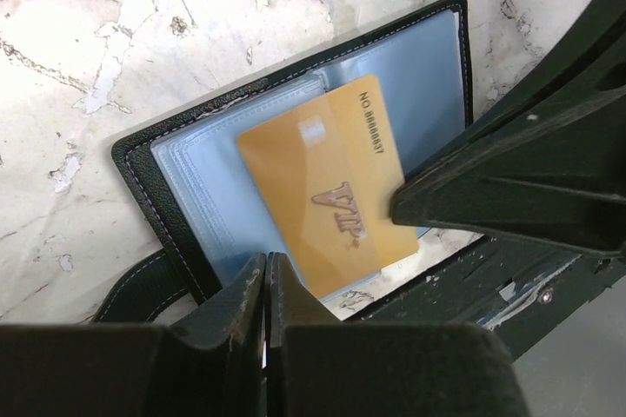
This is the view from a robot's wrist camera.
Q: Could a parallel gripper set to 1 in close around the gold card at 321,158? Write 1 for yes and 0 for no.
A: 0
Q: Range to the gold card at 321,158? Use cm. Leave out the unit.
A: 14.4
